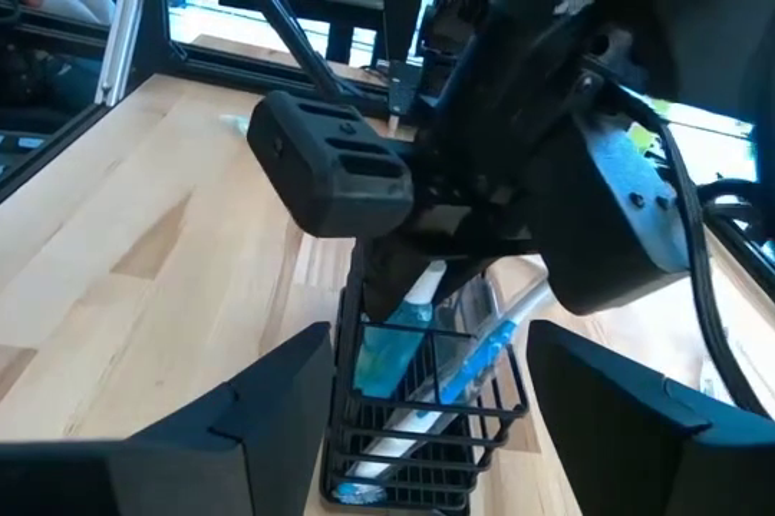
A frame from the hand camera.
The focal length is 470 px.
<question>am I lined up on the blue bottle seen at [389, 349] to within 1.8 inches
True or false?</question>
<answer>False</answer>
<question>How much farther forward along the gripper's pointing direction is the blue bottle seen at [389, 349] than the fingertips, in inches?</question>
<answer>4.1 inches</answer>
